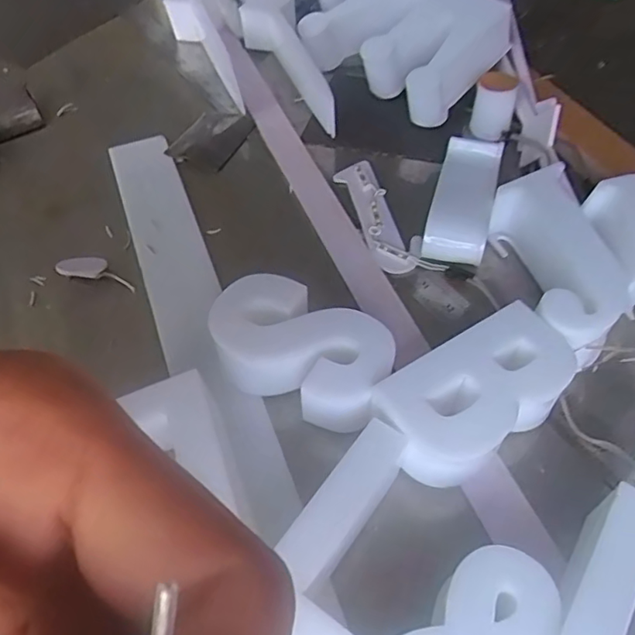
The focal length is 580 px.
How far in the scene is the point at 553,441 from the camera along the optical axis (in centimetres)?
33.2

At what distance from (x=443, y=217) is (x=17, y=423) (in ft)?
1.22

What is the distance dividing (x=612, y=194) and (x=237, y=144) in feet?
1.01

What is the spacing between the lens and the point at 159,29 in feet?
2.26

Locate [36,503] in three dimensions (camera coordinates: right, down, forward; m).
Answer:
(-0.038, 0.025, 0.077)

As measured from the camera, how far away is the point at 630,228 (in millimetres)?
388

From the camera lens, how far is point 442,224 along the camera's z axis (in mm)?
408

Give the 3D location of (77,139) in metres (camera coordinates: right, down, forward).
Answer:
(-0.226, -0.168, 0.543)

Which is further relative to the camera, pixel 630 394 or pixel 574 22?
pixel 574 22

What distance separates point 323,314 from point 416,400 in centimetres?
8.2

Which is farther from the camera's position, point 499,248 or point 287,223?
point 287,223

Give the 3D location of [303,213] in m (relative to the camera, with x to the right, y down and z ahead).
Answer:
(-0.012, -0.084, 0.464)

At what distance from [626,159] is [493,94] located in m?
0.12

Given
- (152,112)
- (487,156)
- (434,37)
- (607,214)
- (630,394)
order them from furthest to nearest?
(152,112), (434,37), (487,156), (607,214), (630,394)

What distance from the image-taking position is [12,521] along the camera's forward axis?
7.7 cm

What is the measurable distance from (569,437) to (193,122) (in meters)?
0.42

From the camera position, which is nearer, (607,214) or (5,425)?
(5,425)

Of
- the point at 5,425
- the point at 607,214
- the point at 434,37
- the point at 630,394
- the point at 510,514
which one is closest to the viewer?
the point at 5,425

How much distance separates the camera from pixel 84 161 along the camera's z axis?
531mm

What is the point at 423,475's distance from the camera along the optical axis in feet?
1.02

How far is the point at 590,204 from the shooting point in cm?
39.6

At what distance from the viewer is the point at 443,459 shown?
0.30 metres

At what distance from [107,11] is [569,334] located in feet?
2.23
